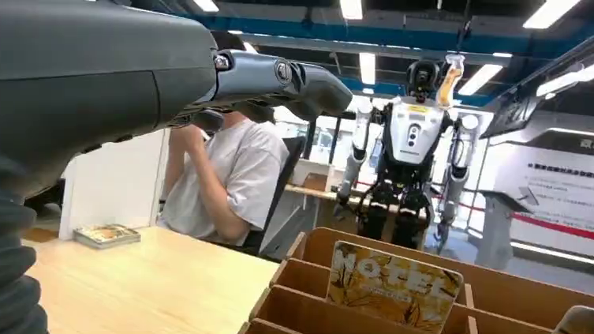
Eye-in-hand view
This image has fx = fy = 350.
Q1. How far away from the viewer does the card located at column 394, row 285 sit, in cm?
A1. 13.6

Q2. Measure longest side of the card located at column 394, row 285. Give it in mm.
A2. 47

